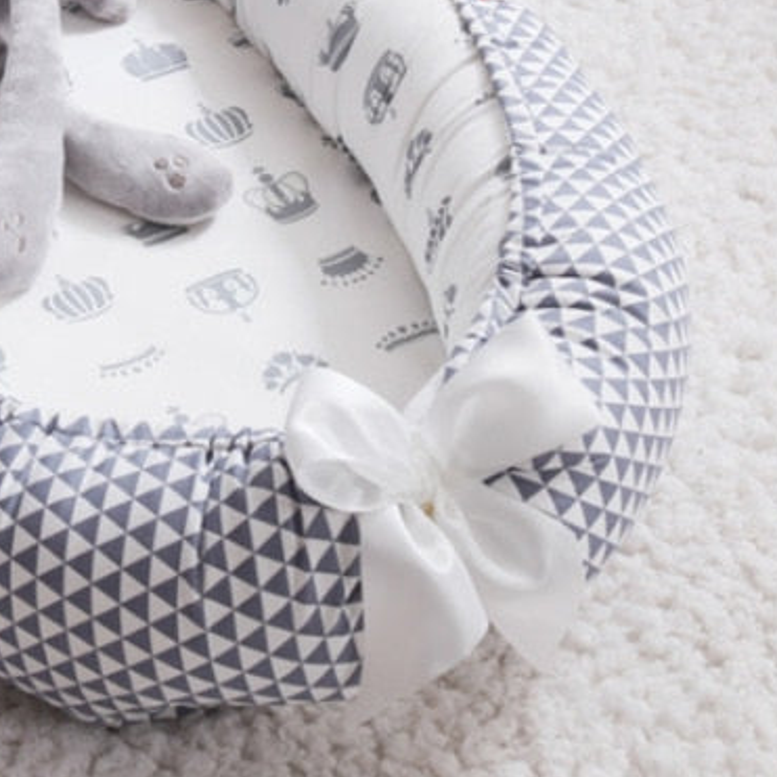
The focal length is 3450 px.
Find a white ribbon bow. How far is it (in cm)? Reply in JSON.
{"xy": [447, 503], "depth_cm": 171.8}
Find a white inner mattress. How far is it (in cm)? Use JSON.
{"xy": [114, 264], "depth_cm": 195.1}
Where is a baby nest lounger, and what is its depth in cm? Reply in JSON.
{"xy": [139, 361], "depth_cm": 189.8}
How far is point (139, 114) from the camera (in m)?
2.040
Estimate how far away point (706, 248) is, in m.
2.023
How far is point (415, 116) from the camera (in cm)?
192.9
